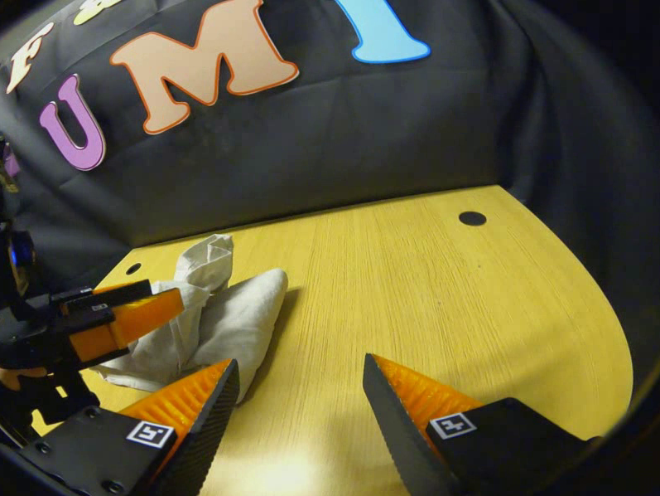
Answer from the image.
1. Which would the camera see as farther away: the trousers seen at (x=232, y=320) or the point at (x=104, y=180)?
the point at (x=104, y=180)
2. In this photo, does the point at (x=302, y=153) lie less than 30 cm from the point the shot was taken from?
no
3. Which is at less depth: the point at (x=500, y=134) or the point at (x=97, y=279)?
the point at (x=500, y=134)
4. Straight-line distance, the trousers seen at (x=232, y=320) to the point at (x=369, y=130)?
45.1 cm
5. Roughly how much farther back than the point at (x=369, y=130) is the point at (x=257, y=191)?
8.7 cm
6. what is distance of the point at (x=278, y=255) to the camera
49.6 cm
